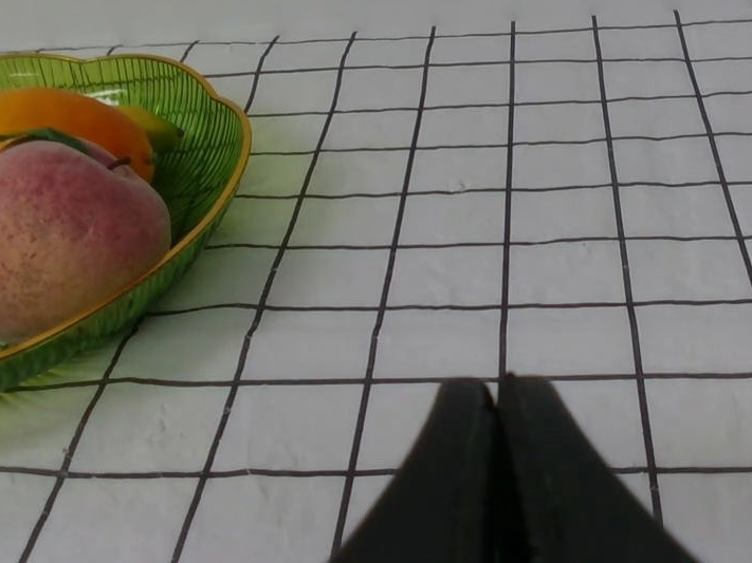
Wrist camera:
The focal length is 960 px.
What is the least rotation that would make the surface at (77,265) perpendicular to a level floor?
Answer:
21 degrees
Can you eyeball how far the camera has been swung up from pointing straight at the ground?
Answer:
51 degrees
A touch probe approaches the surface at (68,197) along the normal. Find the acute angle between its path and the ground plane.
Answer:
44 degrees
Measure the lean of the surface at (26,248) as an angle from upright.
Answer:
32 degrees
